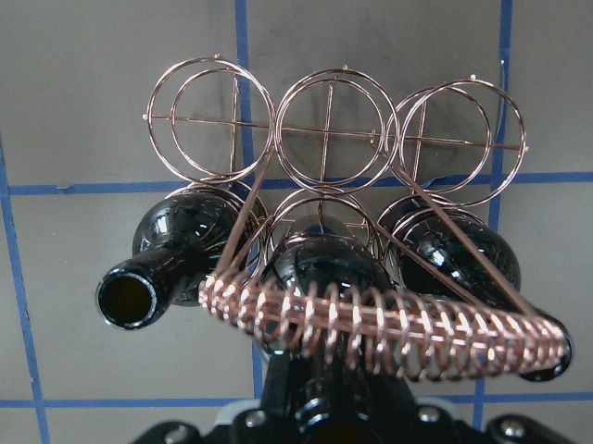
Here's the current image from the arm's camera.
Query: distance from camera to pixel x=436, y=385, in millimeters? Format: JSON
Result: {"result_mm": 458}
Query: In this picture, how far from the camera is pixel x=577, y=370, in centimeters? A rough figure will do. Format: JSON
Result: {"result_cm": 45}
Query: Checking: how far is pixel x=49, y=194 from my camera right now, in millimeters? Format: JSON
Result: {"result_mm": 420}
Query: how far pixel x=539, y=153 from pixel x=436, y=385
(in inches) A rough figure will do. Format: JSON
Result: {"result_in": 10}
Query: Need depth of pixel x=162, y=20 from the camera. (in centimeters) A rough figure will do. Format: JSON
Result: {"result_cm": 38}
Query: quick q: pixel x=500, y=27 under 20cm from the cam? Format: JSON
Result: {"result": false}
